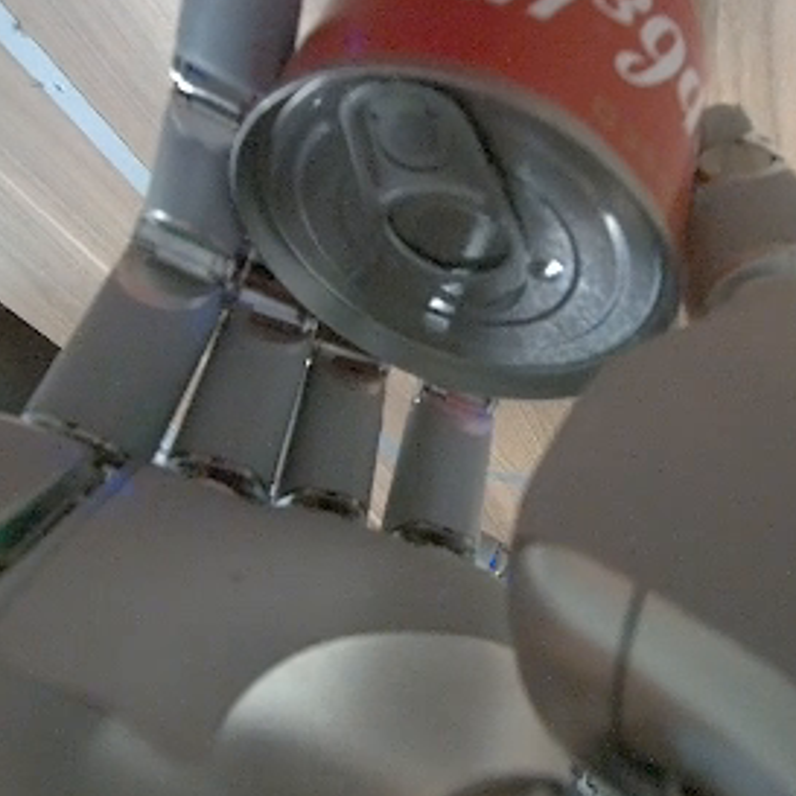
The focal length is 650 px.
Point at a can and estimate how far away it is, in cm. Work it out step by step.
Location: (465, 150)
Opposite edges: (299, 52), (698, 109)
Apparent span = √((698 - 299)² + (109 - 52)²) = 403 px
Real span ≈ 5.2 cm
Depth = focal length · real span / apparent span = 650 · 5.2 / 403 = 8.4 cm
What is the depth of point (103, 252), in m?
0.363
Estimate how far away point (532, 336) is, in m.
0.102
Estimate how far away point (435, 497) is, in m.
0.122
